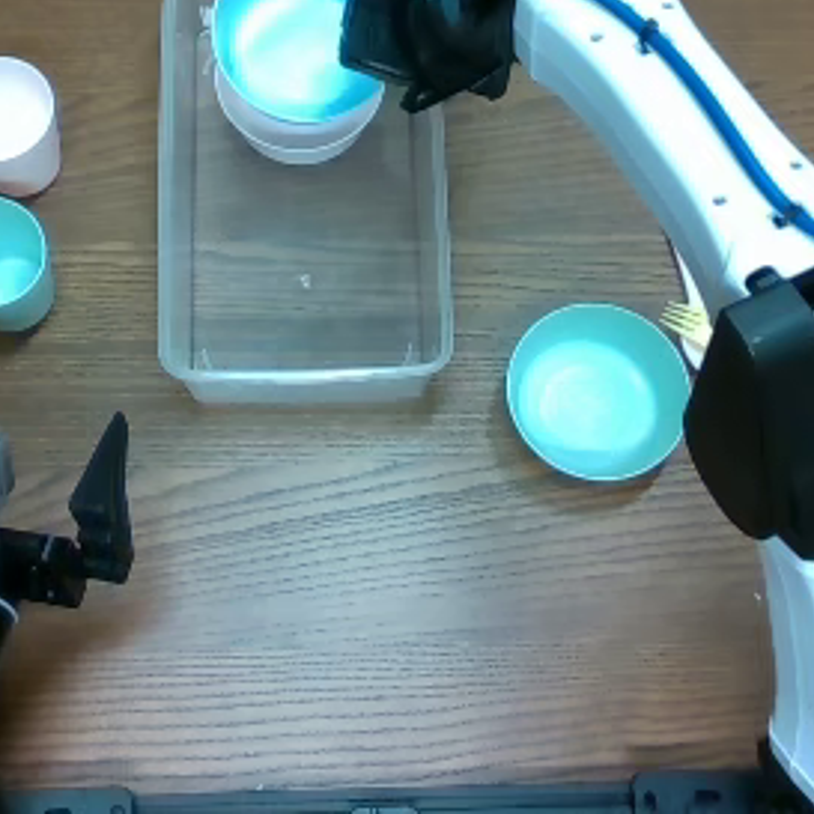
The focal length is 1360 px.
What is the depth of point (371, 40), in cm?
77.4
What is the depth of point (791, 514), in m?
0.537
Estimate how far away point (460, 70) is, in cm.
78.7
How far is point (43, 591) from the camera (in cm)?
71.7
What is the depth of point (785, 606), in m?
0.615
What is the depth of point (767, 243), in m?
0.515
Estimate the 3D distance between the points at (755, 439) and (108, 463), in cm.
34.1
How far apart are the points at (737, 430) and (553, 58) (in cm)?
18.1
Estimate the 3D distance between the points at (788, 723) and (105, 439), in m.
0.376
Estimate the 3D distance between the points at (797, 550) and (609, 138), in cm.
18.9
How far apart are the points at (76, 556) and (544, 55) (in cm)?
35.7
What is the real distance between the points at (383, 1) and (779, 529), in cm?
38.0
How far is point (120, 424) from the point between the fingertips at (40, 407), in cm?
5.2
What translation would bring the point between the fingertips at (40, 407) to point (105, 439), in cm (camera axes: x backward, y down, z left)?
3.6, 1.4, -4.3
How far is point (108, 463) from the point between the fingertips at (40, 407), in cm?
7.3
